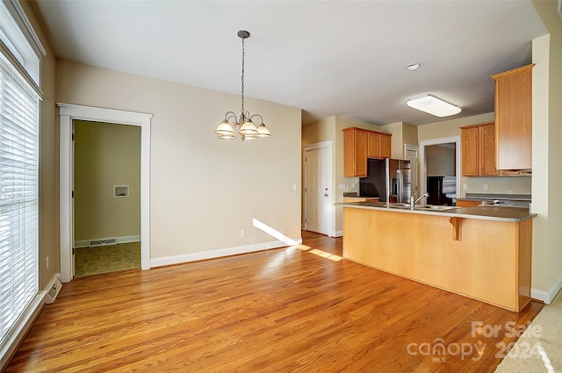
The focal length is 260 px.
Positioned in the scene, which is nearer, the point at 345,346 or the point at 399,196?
the point at 345,346

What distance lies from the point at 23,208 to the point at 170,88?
91.3 inches

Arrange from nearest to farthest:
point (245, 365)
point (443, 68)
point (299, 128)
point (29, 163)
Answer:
point (245, 365), point (29, 163), point (443, 68), point (299, 128)

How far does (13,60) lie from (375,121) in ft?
19.7

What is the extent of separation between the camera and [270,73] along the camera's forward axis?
342cm

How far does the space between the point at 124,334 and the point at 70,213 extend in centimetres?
191

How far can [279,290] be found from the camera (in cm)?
286

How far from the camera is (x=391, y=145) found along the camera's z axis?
20.7 feet

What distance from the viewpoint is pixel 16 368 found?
1682mm

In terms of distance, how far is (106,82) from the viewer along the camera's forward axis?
10.9ft

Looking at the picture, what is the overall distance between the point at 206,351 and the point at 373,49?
3240mm

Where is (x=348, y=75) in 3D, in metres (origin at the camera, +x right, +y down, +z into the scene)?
(0.91, -1.51, 3.49)

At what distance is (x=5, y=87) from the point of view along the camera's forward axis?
71.2 inches

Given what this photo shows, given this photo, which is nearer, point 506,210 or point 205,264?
point 506,210

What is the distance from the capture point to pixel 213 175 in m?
4.05

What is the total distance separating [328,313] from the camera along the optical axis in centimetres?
235

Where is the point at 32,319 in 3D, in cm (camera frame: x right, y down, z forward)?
(-209, 112, 218)

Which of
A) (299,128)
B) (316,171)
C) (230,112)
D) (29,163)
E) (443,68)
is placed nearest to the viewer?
(29,163)

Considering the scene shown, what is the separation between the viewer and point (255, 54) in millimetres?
2939

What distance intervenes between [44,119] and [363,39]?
3303mm

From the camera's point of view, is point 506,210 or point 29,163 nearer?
point 29,163

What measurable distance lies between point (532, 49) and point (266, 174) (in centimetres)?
364

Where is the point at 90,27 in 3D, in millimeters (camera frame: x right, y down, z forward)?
(-1815, -1510, 2453)
